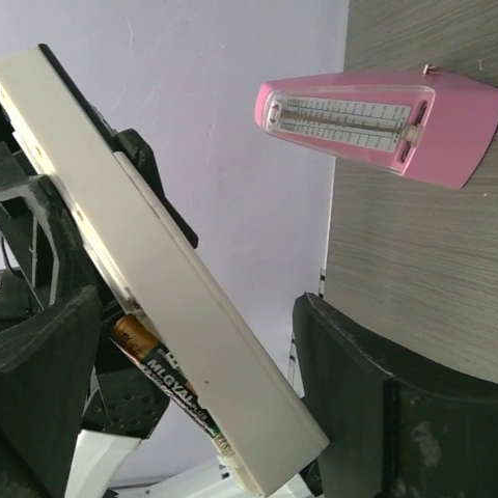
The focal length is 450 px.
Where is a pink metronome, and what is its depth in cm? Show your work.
Location: (408, 121)
Edges: (277, 80), (489, 142)
Size in the image = sqrt((489 - 277)^2 + (142 - 80)^2) = 221 px
Physical size: about 19.6 cm
Depth = focal length * physical size / size in the image = 450 * 19.6 / 221 = 39.9 cm
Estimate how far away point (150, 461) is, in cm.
74.6
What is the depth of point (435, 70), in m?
0.411
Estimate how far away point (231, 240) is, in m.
0.716
